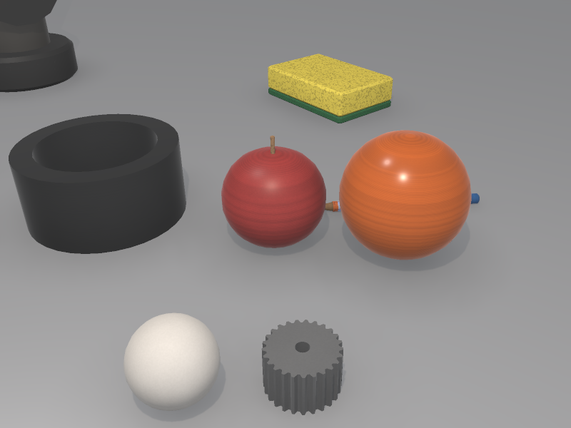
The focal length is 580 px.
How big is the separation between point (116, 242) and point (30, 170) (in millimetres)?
63

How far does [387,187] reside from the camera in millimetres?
296

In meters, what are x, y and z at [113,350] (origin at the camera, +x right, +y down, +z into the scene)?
(-0.082, 0.065, 0.278)

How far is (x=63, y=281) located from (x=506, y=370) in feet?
0.770

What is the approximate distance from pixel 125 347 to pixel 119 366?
0.012 m

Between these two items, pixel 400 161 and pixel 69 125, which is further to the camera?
pixel 69 125

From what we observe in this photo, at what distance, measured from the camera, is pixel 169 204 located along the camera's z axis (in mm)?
363

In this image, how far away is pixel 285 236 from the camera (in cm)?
32.6

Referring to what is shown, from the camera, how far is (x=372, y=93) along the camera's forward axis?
0.524 metres

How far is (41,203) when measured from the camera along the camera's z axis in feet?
1.097

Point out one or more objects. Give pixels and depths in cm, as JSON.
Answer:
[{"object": "ball", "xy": [405, 195], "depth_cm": 29.3}, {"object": "gear", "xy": [302, 367], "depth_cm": 23.8}]

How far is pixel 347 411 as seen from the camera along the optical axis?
0.807 feet

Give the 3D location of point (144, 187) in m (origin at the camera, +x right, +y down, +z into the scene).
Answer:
(-0.083, -0.015, 0.341)

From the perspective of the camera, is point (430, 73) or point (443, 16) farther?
point (443, 16)

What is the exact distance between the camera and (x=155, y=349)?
22.7 centimetres

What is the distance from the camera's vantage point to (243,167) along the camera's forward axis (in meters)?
0.326

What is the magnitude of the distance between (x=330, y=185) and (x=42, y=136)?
19.6 centimetres

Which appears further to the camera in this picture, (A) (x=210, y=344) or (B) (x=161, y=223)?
(B) (x=161, y=223)
